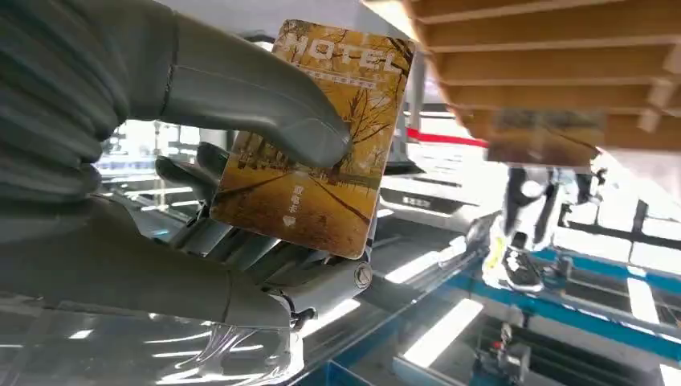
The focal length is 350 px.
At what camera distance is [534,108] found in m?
0.203

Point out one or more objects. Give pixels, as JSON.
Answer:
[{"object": "wooden slotted organiser", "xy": [545, 80]}, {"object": "yellow hotel card", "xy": [324, 206]}]

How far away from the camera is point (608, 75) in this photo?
0.165 m

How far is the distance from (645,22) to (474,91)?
88 millimetres

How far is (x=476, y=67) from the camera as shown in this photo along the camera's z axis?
0.653 ft

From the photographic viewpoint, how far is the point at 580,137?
187 mm

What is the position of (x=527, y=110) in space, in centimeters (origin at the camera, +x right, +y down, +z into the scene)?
(11.1, -5.1, 20.5)

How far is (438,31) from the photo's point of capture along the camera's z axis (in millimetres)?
184

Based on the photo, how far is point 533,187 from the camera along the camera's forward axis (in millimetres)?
1703

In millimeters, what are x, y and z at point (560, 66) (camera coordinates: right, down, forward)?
(114, -67, 178)

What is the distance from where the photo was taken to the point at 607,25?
14.8cm

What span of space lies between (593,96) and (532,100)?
0.097 feet

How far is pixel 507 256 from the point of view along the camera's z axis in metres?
2.059
